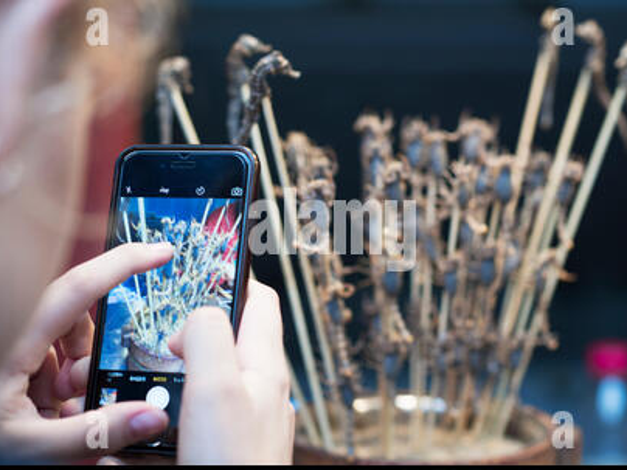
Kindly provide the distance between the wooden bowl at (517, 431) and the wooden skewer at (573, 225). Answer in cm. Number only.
12.5
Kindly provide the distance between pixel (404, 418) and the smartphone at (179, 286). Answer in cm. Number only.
20.6
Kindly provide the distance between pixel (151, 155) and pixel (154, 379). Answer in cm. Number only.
10.7
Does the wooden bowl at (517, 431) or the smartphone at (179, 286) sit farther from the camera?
wooden bowl
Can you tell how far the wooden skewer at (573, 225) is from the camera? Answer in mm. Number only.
581
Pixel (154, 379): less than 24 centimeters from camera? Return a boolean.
false
